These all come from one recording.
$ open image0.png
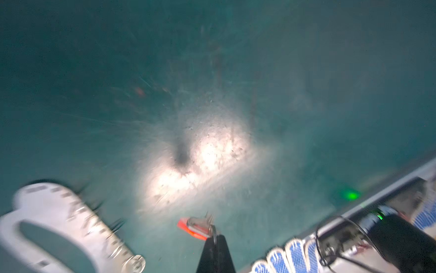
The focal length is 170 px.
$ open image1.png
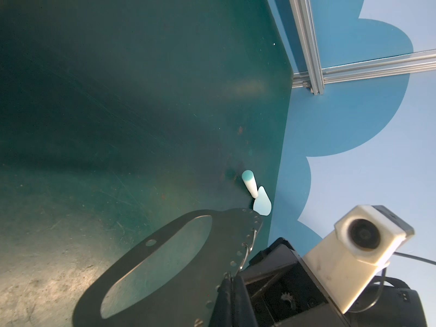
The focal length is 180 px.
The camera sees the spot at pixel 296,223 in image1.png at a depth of 24 inches.
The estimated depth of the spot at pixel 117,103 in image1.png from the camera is 8 inches.
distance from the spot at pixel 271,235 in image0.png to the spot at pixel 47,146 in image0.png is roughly 11 inches
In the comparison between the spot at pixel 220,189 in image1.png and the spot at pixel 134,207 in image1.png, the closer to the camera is the spot at pixel 134,207 in image1.png.
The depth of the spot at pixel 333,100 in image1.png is 24 inches.
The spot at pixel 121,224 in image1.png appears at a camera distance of 8 inches.
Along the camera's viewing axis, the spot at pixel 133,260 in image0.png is 7 inches out.
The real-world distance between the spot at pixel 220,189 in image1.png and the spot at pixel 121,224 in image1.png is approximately 7 inches.
